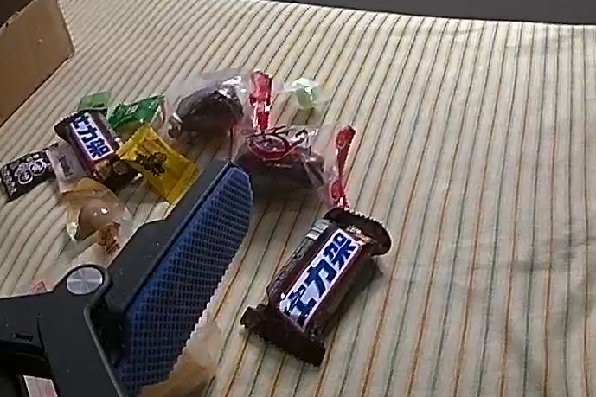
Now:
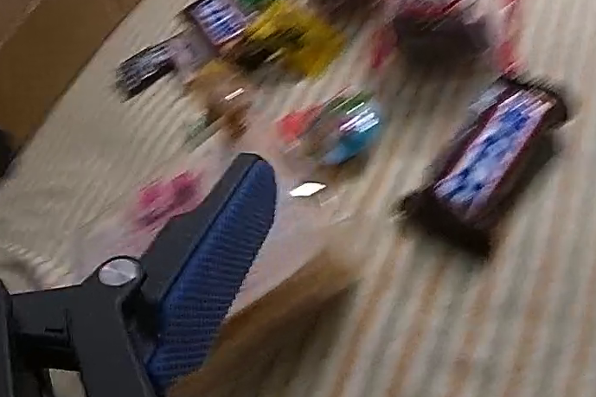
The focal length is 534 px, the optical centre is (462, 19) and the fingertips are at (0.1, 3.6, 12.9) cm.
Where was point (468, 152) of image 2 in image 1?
[303, 274]
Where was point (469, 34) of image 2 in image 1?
[306, 171]
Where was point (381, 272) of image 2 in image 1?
[231, 371]
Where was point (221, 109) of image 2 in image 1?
[96, 223]
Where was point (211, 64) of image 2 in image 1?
[83, 180]
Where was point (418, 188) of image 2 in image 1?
[262, 302]
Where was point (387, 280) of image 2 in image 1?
[237, 379]
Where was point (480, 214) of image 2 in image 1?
[314, 326]
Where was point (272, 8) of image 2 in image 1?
[137, 133]
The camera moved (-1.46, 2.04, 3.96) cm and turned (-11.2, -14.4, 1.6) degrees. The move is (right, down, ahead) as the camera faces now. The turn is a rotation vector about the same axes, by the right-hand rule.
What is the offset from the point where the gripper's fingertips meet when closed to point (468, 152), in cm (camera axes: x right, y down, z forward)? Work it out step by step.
Match in image 1: (303, 274)
Lens distortion: too large to triangulate
Depth by eye ≈ 18.9 cm
Right of the camera = (x - centre x) × depth / focal length = (468 - 462) × 18.9 / 534 = 0.2 cm
Down from the camera = (y - centre y) × depth / focal length = (152 - 19) × 18.9 / 534 = 4.7 cm
Offset = (right, down, depth) - fingertips = (0.2, 4.7, 18.9) - (0.1, 3.6, 12.9) = (0.1, 1.1, 6.0) cm
Between the fingers? no
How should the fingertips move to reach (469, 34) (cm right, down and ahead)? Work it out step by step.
Match in image 1: (306, 171)
Lens distortion: too large to triangulate
Depth by eye ≈ 23.4 cm
Right of the camera = (x - centre x) × depth / focal length = (469 - 462) × 23.4 / 534 = 0.3 cm
Down from the camera = (y - centre y) × depth / focal length = (34 - 19) × 23.4 / 534 = 0.7 cm
Offset = (right, down, depth) - fingertips = (0.3, 0.7, 23.4) - (0.1, 3.6, 12.9) = (0.2, -2.9, 10.5) cm
Between the fingers? no
